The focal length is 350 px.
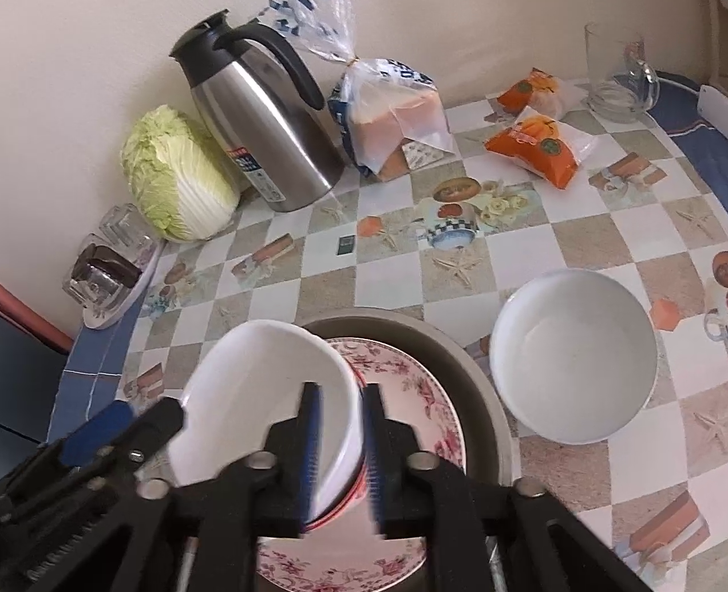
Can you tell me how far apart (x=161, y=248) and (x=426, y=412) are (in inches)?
22.18

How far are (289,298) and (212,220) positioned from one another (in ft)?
0.65

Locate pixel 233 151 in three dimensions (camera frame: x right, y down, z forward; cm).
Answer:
(-15.8, -17.9, 38.6)

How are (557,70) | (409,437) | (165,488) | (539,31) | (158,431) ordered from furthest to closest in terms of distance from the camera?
(557,70) > (539,31) > (158,431) > (409,437) > (165,488)

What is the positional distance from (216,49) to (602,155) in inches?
17.39

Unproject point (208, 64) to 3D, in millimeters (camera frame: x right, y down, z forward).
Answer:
(-167, -260, 302)

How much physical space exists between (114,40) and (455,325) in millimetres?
628

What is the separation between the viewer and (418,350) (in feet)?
0.74

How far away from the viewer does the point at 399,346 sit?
9.18 inches

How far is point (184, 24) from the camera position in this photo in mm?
342

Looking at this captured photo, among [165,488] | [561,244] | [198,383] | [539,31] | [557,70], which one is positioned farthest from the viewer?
[557,70]

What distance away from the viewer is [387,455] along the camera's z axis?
8.0 cm

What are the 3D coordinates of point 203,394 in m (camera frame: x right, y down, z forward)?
(-0.088, 0.055, 0.175)

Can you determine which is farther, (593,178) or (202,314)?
(202,314)

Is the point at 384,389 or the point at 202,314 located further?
the point at 202,314

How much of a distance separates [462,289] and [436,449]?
146mm

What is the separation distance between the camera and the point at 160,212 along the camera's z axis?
420mm

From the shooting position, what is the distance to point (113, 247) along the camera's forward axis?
0.57m

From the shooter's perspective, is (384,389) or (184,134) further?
(184,134)

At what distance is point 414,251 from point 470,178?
0.11 meters

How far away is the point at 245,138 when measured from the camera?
372 millimetres

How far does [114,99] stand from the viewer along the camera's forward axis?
42.3cm

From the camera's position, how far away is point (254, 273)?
42.1 cm
